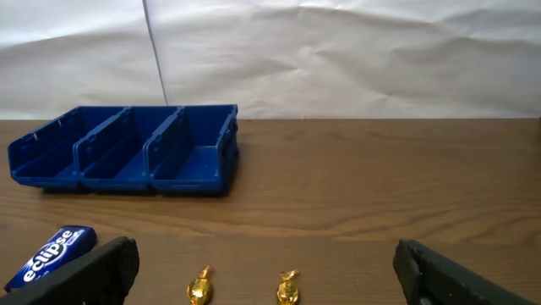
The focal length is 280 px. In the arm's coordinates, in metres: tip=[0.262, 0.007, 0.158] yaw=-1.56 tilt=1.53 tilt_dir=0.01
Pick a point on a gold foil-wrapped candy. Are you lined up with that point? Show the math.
Gold foil-wrapped candy: pixel (288, 288)
Spot straight below the gripper: below the picture
Gap right in the picture: about 0.010 m
Gap up in the picture: about 0.092 m
Picture right, in the arm's axes = (cos(yaw), sin(yaw)) = (cos(-1.56), sin(-1.56)) = (0.011, -1.000)
Picture up, in the arm's axes = (-sin(yaw), cos(yaw)) = (1.000, 0.011)
Move = gap right * picture right + gap up * picture up = 0.010 * (0.011, -1.000) + 0.092 * (1.000, 0.011) = (0.092, -0.009) m
Target = tip + move = (0.262, 0.007) + (0.092, -0.009) = (0.354, -0.002) m
Distance to move = sqrt(0.092^2 + (-0.009)^2) = 0.092 m
Lined up (within 0.02 m)? 0.092 >= 0.02, so no
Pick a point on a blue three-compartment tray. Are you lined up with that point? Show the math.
Blue three-compartment tray: pixel (162, 149)
Spot straight below the gripper: below the picture
Gap right in the picture: about -0.160 m
Gap up in the picture: about 0.269 m
Picture right, in the arm's axes = (cos(yaw), sin(yaw)) = (cos(-1.56), sin(-1.56)) = (0.011, -1.000)
Picture up, in the arm's axes = (-sin(yaw), cos(yaw)) = (1.000, 0.011)
Move = gap right * picture right + gap up * picture up = -0.160 * (0.011, -1.000) + 0.269 * (1.000, 0.011) = (0.267, 0.163) m
Target = tip + move = (0.262, 0.007) + (0.267, 0.163) = (0.529, 0.170) m
Distance to move = sqrt(0.267^2 + 0.163^2) = 0.313 m
Lined up (within 0.02 m)? 0.313 >= 0.02, so no
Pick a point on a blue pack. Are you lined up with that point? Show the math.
Blue pack: pixel (72, 242)
Spot straight below the gripper: below the picture
Gap right in the picture: about -0.221 m
Gap up in the picture: about 0.132 m
Picture right, in the arm's axes = (cos(yaw), sin(yaw)) = (cos(-1.56), sin(-1.56)) = (0.011, -1.000)
Picture up, in the arm's axes = (-sin(yaw), cos(yaw)) = (1.000, 0.011)
Move = gap right * picture right + gap up * picture up = -0.221 * (0.011, -1.000) + 0.132 * (1.000, 0.011) = (0.130, 0.222) m
Target = tip + move = (0.262, 0.007) + (0.130, 0.222) = (0.392, 0.229) m
Distance to move = sqrt(0.130^2 + 0.222^2) = 0.257 m
Lined up (within 0.02 m)? 0.257 >= 0.02, so no
